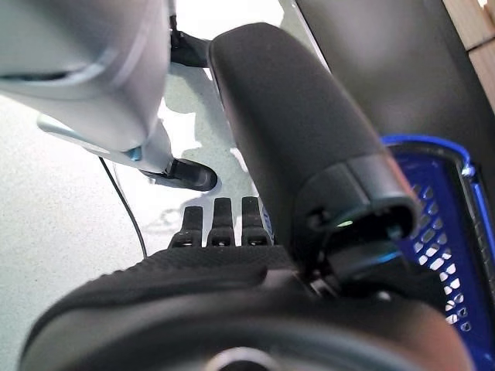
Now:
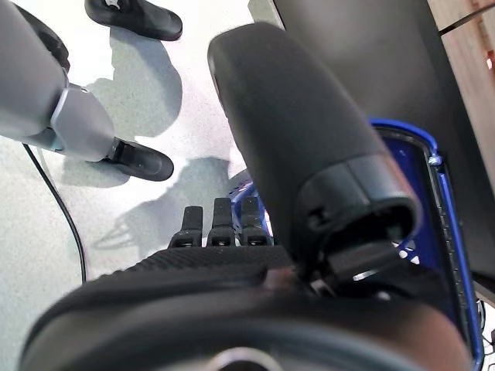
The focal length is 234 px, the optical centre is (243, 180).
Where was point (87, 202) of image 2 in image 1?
[148, 210]
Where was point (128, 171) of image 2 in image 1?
[181, 184]
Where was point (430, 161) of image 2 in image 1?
[463, 172]
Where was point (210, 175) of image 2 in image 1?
[249, 185]
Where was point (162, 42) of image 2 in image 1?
[204, 70]
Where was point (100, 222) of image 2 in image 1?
[159, 227]
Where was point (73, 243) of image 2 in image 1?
[138, 244]
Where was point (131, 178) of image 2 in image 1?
[182, 189]
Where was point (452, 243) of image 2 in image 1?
[487, 251]
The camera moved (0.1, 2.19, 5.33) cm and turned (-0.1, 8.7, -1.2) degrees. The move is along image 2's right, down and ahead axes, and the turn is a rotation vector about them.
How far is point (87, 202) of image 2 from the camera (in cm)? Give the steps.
Same point in image 1: (148, 210)
Lens distortion: small
Without the rotation = (148, 210) rotated by (0.1, -8.7, 1.2) degrees = (103, 209)
Parallax in x = 103 - 87 = 16 px
Pixels from centre = 103 - 243 = -140 px
Depth = (focal length * move right - pixels from centre * move ahead) / parallax = (234 * 0.1 - (-140) * 5.33) / 16 = (23.4 - (-746.2)) / 16 = 769.6 / 16 = 48.1 cm
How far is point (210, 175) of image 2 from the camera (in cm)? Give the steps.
Same point in image 1: (249, 185)
Lens distortion: small
Without the rotation = (249, 185) rotated by (0.1, -8.7, 1.2) degrees = (213, 184)
Parallax in y = 184 - 175 = 9 px, too small to triangulate
Depth by eye ~ 54.9 cm
